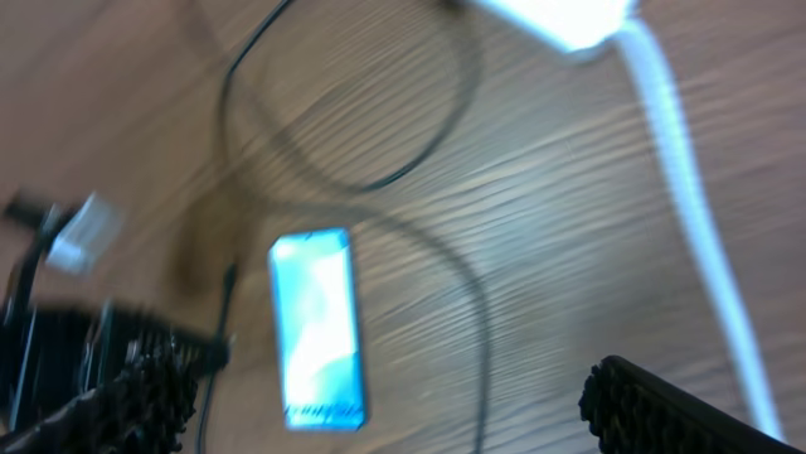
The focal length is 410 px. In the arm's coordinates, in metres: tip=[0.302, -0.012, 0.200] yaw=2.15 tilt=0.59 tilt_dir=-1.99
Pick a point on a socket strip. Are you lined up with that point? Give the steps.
Socket strip: pixel (554, 18)
Where the gripper would land: (500, 292)
Gap right in the image ≈ 0.039 m
Gap up in the image ≈ 0.180 m
Image right, in the arm's axes = (cos(yaw), sin(yaw)) = (cos(2.15), sin(2.15)) = (-0.547, 0.837)
Image up, in the arm's axes = (-sin(yaw), cos(yaw)) = (-0.837, -0.547)
Move = gap right × image right + gap up × image up = 0.039 × (-0.547, 0.837) + 0.180 × (-0.837, -0.547) = (-0.172, -0.066) m
New position = tip + move = (0.302, -0.012) + (-0.172, -0.066) = (0.130, -0.078) m
Length of the move = √((-0.172)² + (-0.066)²) = 0.184 m
Lined up (within 0.02 m)? 0.184 ≥ 0.02, so no
